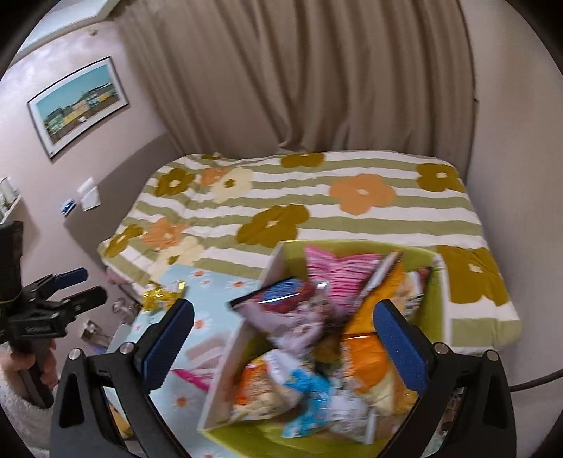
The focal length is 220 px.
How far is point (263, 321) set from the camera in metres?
0.241

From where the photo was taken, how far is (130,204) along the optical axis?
1.216 m

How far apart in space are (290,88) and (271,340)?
1248 millimetres

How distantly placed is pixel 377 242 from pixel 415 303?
110mm

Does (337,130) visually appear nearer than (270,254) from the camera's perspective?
No

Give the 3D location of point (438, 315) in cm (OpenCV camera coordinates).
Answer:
(19.9, 9.4, 20.9)

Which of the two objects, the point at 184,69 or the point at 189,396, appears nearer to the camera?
the point at 189,396

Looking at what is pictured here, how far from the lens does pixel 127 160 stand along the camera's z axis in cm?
118.2

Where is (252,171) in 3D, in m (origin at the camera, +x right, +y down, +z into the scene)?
(-0.172, -0.400, 1.198)

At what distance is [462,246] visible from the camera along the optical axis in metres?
0.521

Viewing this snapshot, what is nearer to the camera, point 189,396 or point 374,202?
point 189,396

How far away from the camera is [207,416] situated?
0.180 m

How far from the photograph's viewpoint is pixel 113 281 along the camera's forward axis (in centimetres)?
91.3

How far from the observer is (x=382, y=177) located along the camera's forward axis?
88.7cm

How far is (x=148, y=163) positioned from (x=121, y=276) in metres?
0.922

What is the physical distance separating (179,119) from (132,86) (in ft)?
1.823

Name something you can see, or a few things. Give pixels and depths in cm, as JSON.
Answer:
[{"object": "box", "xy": [435, 282], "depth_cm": 24.6}, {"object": "gold packet", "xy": [158, 294], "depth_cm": 45.2}]

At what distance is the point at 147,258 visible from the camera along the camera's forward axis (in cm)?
88.3
